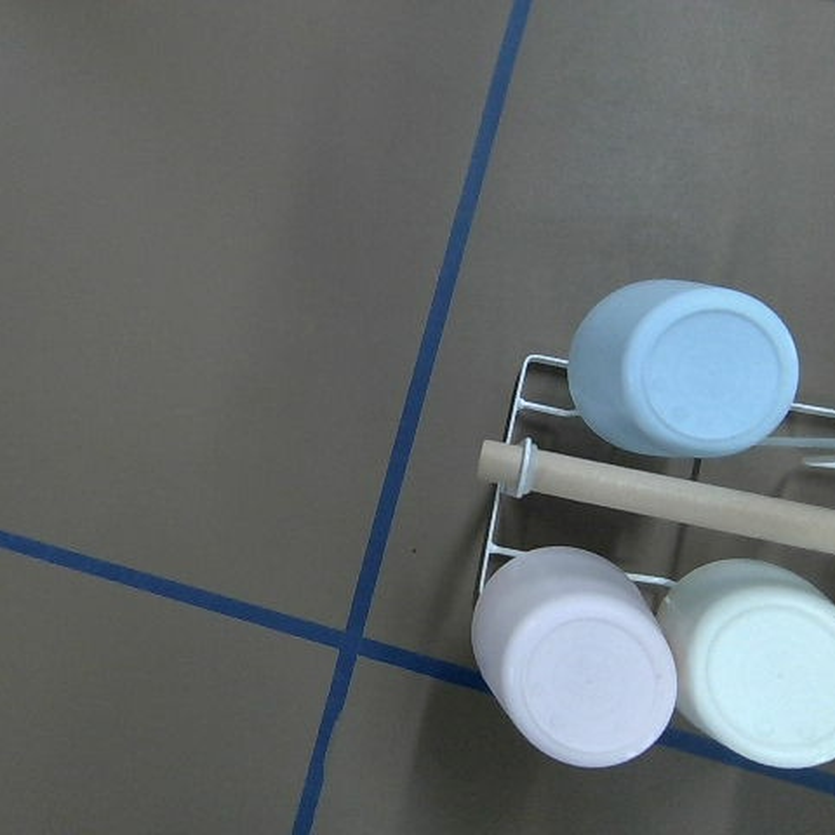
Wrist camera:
[INFO] width of the light-blue cup in scene: 0.080 m.
